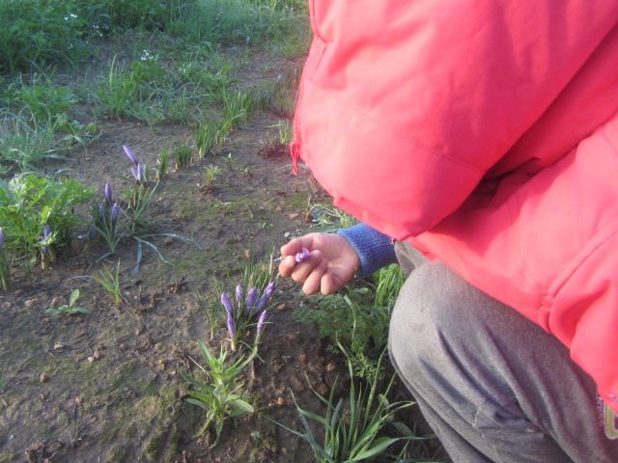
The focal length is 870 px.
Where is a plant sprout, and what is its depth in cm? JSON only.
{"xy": [219, 389], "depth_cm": 98.0}
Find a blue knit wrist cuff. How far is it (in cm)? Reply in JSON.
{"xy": [370, 248], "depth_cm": 108.2}
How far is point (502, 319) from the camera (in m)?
0.884
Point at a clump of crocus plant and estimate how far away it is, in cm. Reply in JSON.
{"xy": [246, 312], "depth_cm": 107.8}
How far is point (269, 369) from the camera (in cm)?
106.8
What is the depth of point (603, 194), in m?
0.755
